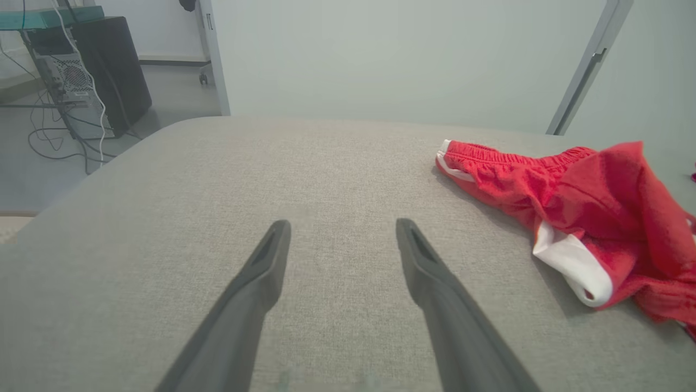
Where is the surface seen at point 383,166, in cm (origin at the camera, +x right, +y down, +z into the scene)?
(4.6, -2.7, 33.0)

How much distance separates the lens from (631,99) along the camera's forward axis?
72.5 centimetres

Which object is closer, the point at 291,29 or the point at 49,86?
the point at 291,29

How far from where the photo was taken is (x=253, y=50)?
67.9 cm

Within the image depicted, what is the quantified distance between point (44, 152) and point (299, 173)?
64.92 inches

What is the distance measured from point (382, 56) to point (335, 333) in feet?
2.20

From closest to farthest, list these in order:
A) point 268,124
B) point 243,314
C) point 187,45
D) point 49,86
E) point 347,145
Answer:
1. point 243,314
2. point 347,145
3. point 268,124
4. point 49,86
5. point 187,45

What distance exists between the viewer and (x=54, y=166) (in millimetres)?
1124

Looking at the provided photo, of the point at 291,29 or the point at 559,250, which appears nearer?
the point at 559,250

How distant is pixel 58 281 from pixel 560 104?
1.05m

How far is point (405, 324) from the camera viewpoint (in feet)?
0.61

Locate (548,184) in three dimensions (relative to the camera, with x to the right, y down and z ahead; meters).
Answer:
(0.173, -0.004, 0.227)

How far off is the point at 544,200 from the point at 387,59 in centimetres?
57.6

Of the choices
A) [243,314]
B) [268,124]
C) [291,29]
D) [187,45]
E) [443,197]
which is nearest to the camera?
[243,314]

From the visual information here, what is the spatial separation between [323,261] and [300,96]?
62.4 centimetres

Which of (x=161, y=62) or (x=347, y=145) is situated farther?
(x=161, y=62)

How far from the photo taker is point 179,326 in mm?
178

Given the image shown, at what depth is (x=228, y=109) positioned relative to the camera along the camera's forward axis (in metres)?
0.78

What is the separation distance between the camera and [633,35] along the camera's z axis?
0.64m

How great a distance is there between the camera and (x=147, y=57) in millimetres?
2465

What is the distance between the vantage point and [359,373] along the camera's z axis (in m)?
0.17

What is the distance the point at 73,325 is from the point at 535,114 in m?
1.00

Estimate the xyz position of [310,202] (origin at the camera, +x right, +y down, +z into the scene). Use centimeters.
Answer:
(-3.5, 1.3, 27.0)
